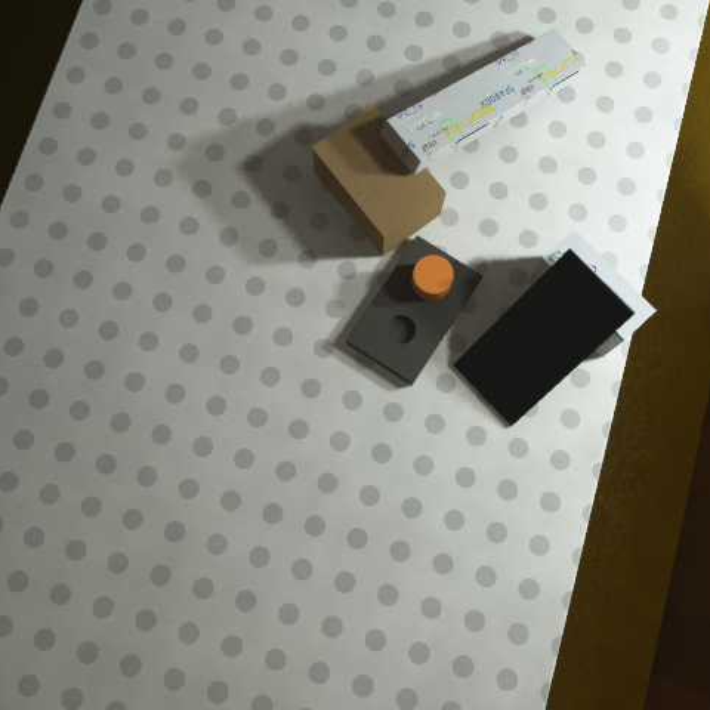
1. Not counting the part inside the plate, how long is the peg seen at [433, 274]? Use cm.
2
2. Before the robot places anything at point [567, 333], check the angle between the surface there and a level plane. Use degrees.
34
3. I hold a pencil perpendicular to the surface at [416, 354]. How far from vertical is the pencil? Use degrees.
0
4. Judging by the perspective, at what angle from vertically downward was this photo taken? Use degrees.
12
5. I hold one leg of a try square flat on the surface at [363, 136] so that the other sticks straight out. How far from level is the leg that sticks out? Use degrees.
90
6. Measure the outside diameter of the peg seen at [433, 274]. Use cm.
3
